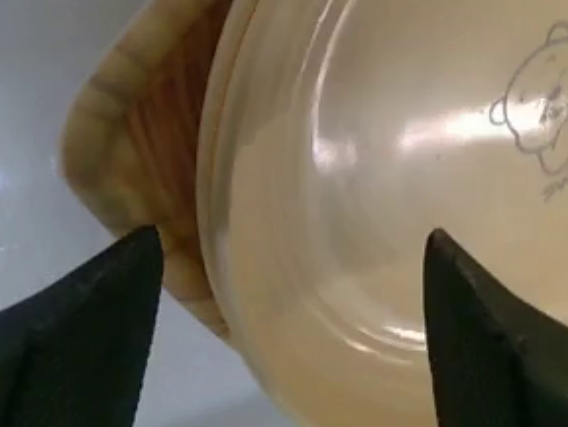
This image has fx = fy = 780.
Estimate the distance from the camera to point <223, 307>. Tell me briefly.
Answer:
6.7 inches, roughly.
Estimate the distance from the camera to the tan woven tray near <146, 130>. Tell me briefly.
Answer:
Approximately 5.7 inches.
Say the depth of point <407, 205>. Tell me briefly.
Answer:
Roughly 7.6 inches from the viewpoint.
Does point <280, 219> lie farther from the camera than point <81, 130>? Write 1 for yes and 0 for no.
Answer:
1
